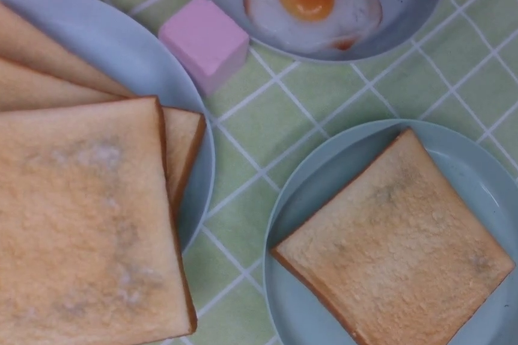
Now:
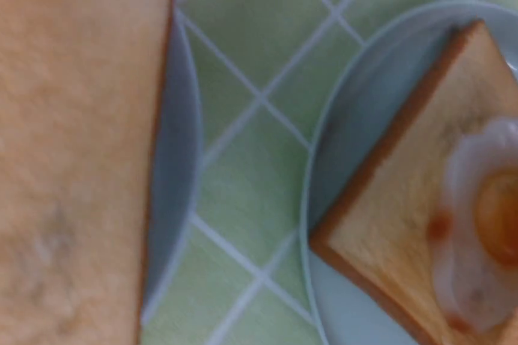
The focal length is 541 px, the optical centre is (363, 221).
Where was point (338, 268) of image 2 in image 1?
[290, 272]
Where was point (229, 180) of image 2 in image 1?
[234, 215]
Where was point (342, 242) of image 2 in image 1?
[286, 251]
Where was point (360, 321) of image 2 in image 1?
[308, 312]
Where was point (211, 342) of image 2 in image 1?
[209, 306]
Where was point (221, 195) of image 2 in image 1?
[228, 223]
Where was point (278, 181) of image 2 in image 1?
[265, 218]
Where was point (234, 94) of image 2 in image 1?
[245, 168]
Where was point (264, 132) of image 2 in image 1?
[260, 190]
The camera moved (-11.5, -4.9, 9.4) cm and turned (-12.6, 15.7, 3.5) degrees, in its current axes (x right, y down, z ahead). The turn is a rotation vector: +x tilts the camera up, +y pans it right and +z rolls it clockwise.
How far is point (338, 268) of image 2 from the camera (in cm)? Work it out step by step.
Same point in image 1: (290, 272)
Lens distortion: small
With the camera's turn undone = (290, 272) rotated by (12.6, -15.7, -3.5) degrees = (128, 161)
Parallax in x = 128 - 338 = -210 px
Pixels from centre = 128 - 363 = -235 px
Depth = (focal length * move right - pixels from centre * move ahead) / parallax = (541 * (-11.5) - (-235) * 9.4) / (-210) = (-6221.5 - (-2209)) / (-210) = -4012.5 / (-210) = 19.1 cm
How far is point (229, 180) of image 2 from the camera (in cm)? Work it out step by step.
Same point in image 1: (234, 215)
Lens distortion: small
With the camera's turn undone = (234, 215) rotated by (12.6, -15.7, -3.5) degrees = (51, 99)
Parallax in x = 51 - 229 = -178 px
Pixels from centre = 51 - 363 = -312 px
Depth = (focal length * move right - pixels from centre * move ahead) / parallax = (541 * (-11.5) - (-312) * 9.4) / (-178) = (-6221.5 - (-2932.8)) / (-178) = -3288.7 / (-178) = 18.5 cm
